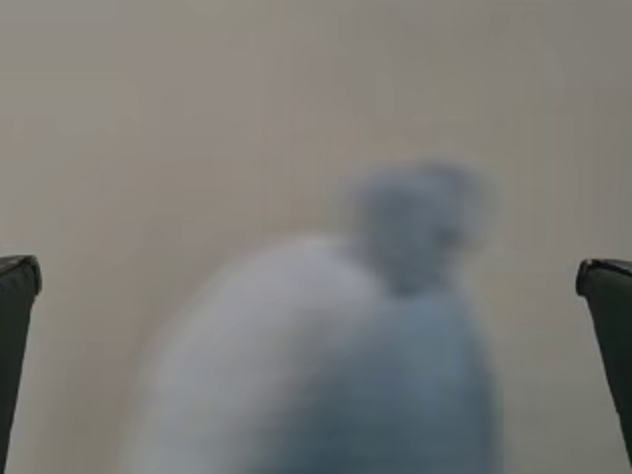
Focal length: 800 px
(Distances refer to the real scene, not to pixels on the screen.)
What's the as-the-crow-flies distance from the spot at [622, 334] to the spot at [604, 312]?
0.006 metres

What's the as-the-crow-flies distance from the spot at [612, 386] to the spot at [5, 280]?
0.075 metres

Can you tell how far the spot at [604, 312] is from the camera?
The camera is 0.105 metres from the spot at [604, 312].

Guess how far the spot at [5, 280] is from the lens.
The camera is 0.089 metres from the spot at [5, 280].

